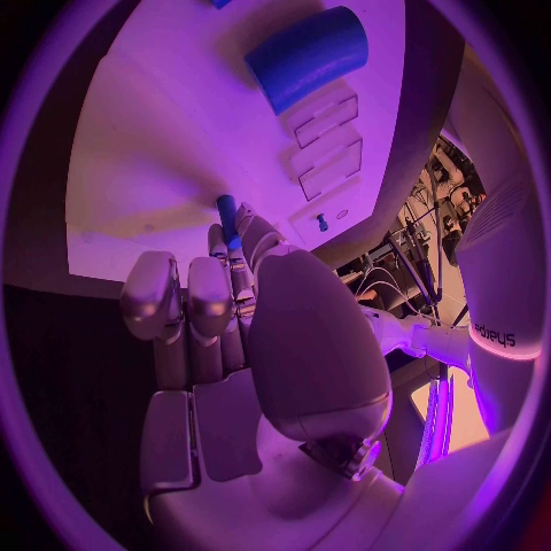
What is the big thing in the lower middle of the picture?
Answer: A robotic hand
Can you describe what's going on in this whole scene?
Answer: A robotic hand reaches toward a pale table, with its fingertips at a small cylindrical peg. A larger curved object and some clear rectangular pieces also lie on the table. Cables and other equipment are visible off to the right, and everything is bathed in purplish light.
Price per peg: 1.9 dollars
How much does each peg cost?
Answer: Each peg costs 1.9 dollars.
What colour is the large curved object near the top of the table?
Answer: Blue
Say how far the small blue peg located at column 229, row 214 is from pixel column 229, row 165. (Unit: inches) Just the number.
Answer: 1.3
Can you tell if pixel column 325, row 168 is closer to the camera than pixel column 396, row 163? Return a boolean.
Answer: True
